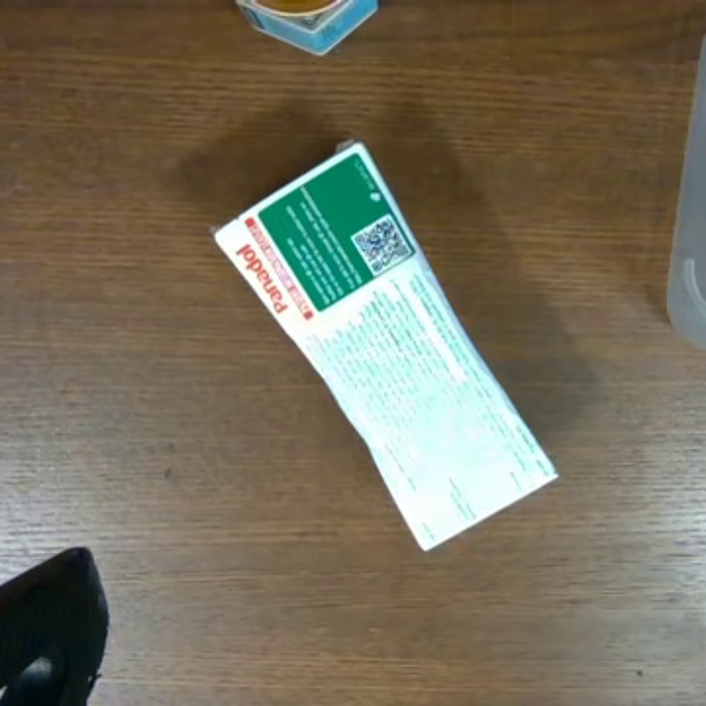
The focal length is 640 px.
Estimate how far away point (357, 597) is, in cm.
24.4
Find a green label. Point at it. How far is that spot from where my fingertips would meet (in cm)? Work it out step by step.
Where the fingertips would meet: at (411, 581), depth ≈ 9.5 cm
Green label: at (334, 228), depth ≈ 18.5 cm
Forward = object depth − fingertip depth = 18.5 − 9.5 = 9.0 cm
Right of the fingertips ≈ -2.3 cm
Down from the fingertips ≈ -7.1 cm
Distance = √(forward² + right² + down²) = √(9.0² + (-2.3)² + (-7.1)²) = 11.7 cm
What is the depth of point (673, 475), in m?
0.240
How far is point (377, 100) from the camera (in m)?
0.205
